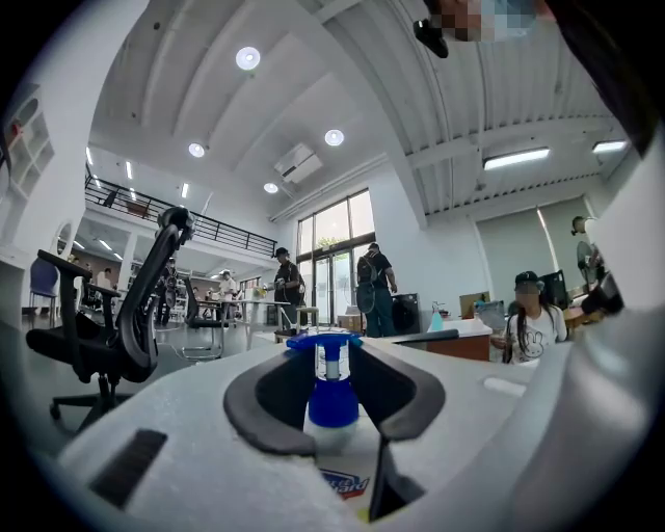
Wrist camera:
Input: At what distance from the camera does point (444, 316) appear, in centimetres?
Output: 253.3 centimetres
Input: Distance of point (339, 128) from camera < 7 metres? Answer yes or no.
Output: Yes
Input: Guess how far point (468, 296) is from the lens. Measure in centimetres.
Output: 262.0 centimetres
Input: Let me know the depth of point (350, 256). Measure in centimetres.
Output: 483.7 centimetres
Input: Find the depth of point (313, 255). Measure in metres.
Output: 5.800 metres
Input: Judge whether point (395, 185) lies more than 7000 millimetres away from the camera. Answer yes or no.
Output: No
